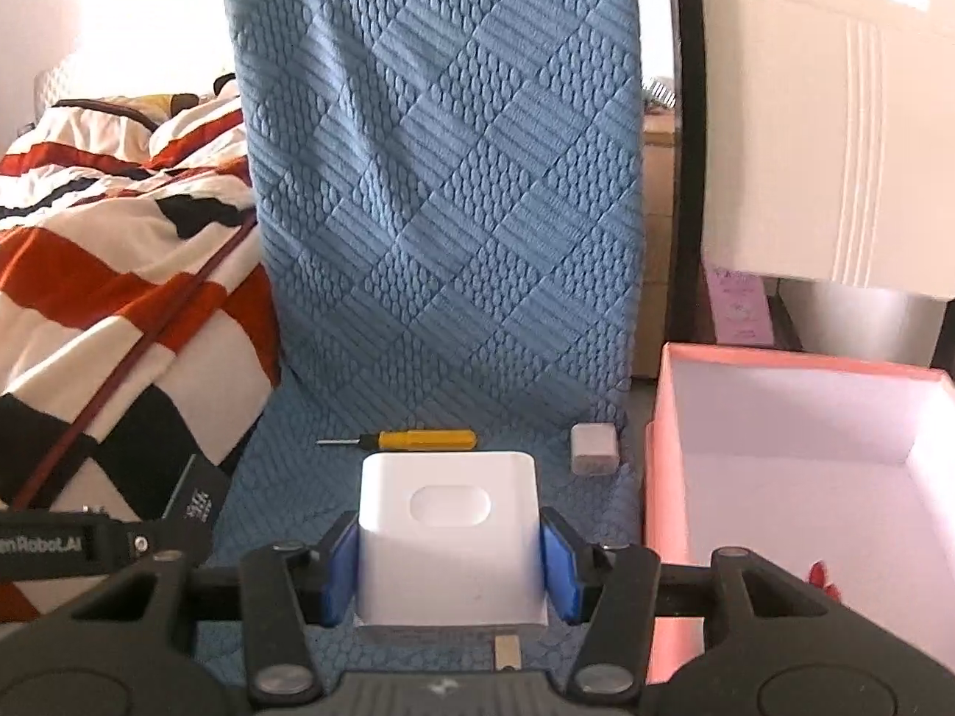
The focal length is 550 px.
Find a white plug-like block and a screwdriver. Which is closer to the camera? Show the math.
White plug-like block: at (594, 442), depth ≈ 49.0 cm
Screwdriver: at (390, 438), depth ≈ 54.0 cm
Comparison: 49.0 < 54.0
Closer to the camera: white plug-like block
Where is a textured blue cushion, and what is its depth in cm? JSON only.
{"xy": [443, 96], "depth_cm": 40.2}
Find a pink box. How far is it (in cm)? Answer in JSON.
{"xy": [868, 469], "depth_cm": 42.6}
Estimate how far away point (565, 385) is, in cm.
50.5
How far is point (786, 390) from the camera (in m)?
0.424
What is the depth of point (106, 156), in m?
1.101
